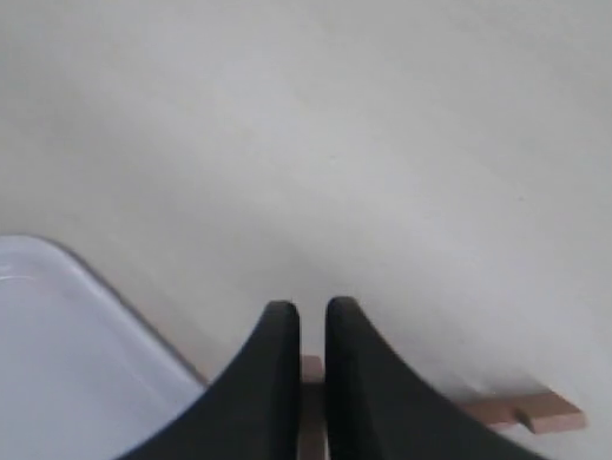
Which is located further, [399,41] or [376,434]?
[399,41]

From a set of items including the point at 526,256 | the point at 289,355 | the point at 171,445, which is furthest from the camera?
the point at 526,256

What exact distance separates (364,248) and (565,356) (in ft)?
0.287

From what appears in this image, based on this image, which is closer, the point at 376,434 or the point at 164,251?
the point at 376,434

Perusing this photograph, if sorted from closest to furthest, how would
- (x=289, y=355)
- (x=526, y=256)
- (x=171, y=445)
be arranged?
(x=171, y=445) < (x=289, y=355) < (x=526, y=256)

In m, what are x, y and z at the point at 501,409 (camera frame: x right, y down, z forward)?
(0.075, 0.069, 0.229)

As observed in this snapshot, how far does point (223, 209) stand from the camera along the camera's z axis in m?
0.238

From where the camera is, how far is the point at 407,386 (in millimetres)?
82

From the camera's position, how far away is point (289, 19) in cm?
23.9

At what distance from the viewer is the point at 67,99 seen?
0.787 feet

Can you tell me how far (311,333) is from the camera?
0.776 feet

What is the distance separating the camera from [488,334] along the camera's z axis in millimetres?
234

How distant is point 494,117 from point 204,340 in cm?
14.8

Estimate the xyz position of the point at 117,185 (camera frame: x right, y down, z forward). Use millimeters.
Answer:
(-78, -18, 239)

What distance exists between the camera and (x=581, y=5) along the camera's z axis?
0.781ft

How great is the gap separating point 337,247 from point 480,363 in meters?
0.072

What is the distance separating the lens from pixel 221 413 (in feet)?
0.246

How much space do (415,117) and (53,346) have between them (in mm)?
175

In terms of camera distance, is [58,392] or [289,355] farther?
[58,392]

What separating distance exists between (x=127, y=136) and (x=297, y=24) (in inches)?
3.33

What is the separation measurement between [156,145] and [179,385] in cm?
9.8

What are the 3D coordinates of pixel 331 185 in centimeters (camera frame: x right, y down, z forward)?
(1.1, -1.8, 23.7)

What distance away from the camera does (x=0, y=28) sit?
0.241m
